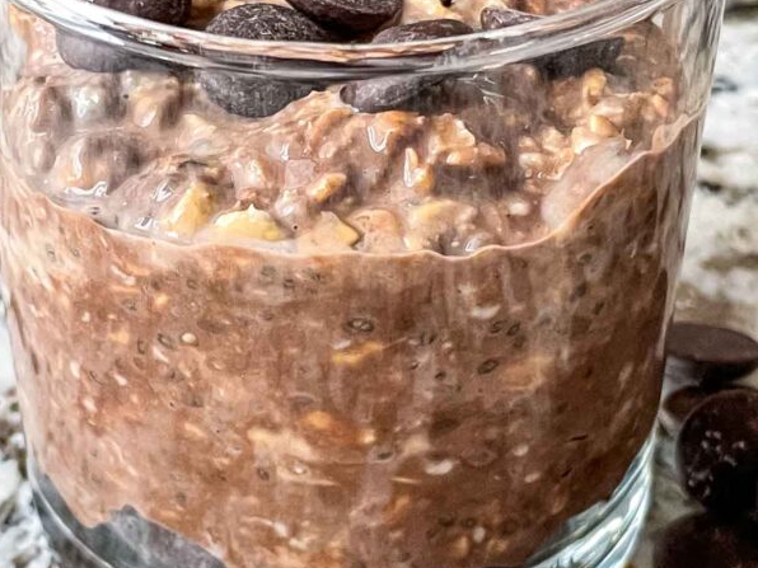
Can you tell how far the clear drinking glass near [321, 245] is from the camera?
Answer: Around 10.5in.
